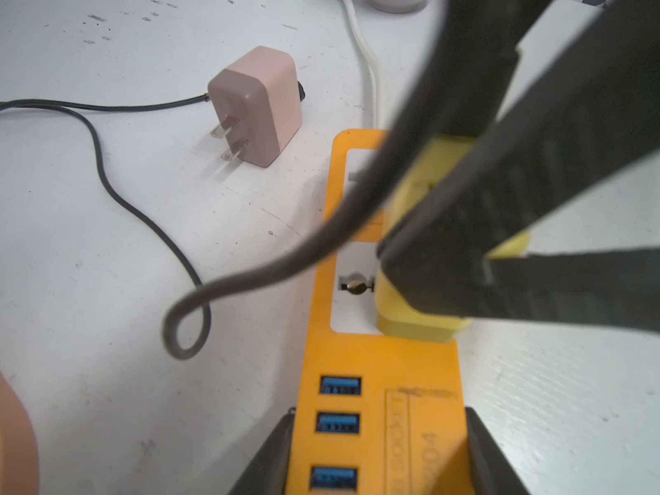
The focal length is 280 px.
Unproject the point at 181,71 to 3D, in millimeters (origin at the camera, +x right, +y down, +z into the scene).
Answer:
(-125, -139, 238)

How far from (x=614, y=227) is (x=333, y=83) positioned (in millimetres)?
209

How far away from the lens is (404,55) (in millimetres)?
238

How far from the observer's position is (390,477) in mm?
77

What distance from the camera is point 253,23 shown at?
0.909 feet

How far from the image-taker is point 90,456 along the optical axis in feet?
0.364

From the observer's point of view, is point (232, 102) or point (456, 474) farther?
point (232, 102)

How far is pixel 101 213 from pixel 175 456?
0.133m

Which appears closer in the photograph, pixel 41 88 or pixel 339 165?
pixel 339 165

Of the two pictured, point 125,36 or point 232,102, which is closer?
point 232,102

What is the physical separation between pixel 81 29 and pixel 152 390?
329 millimetres

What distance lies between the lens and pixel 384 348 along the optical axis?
9.3 cm

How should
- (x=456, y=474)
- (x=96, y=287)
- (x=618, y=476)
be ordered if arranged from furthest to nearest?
(x=96, y=287), (x=618, y=476), (x=456, y=474)

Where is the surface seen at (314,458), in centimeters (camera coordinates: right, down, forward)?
(-0.4, 5.7, 7.9)

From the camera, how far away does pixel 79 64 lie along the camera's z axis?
0.791 feet

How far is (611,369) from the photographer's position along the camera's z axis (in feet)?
0.396

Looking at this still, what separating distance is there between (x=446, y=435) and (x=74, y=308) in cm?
17.1

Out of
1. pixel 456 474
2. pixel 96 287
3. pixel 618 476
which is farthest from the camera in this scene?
pixel 96 287

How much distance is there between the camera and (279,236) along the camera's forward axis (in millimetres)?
156

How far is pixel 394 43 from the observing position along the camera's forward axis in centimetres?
24.8

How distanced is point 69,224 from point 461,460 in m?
0.217

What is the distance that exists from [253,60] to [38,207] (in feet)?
0.497

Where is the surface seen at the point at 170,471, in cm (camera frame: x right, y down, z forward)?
(-6.1, 8.1, 10.8)
